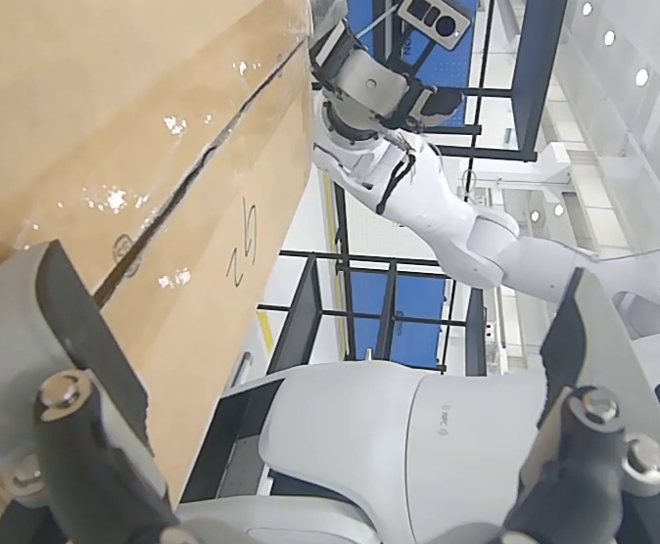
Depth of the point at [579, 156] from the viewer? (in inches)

Estimated at 226.3 inches.

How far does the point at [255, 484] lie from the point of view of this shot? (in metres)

That's 0.607 metres.

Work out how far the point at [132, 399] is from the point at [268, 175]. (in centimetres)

It comes to 19.7 centimetres.

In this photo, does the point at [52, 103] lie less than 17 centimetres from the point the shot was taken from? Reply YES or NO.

YES

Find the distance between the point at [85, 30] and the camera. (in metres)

Somewhere near 0.112 metres.

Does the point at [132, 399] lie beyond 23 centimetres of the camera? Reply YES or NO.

NO

